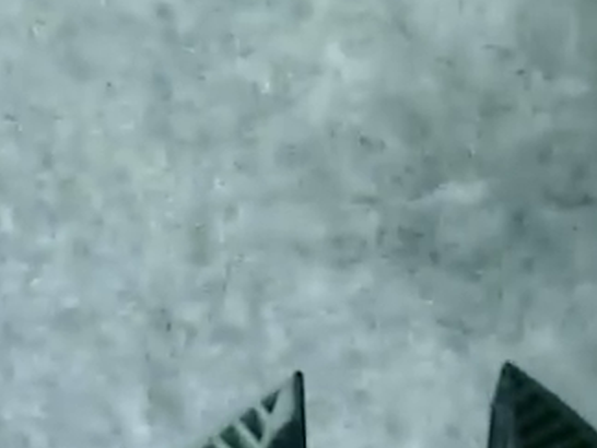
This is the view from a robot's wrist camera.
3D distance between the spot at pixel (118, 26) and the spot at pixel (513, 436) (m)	0.108
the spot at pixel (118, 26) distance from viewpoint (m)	0.167
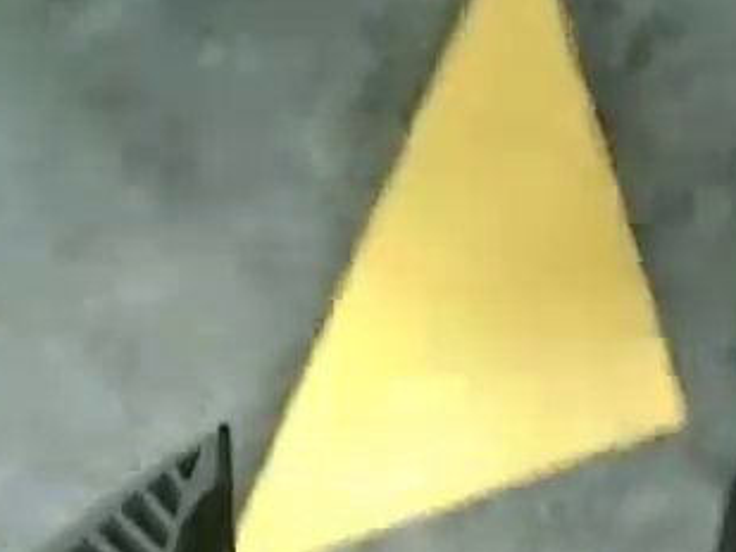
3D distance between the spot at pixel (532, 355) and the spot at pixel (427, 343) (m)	0.015
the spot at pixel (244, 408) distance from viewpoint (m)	0.154
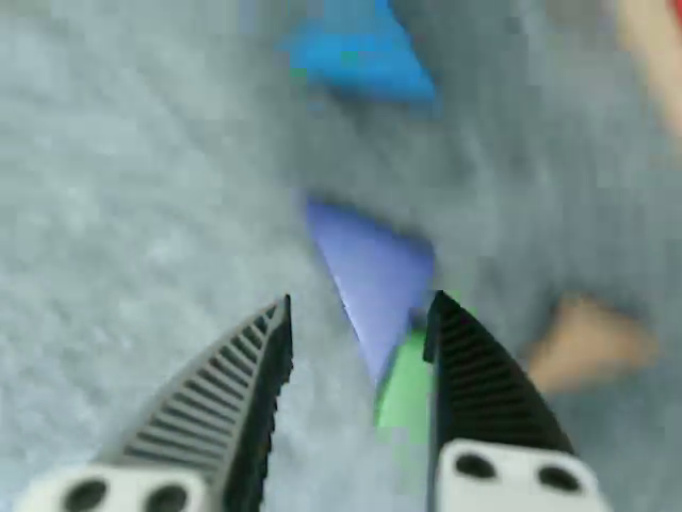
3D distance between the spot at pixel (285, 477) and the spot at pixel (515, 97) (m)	0.158
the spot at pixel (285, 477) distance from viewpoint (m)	0.189
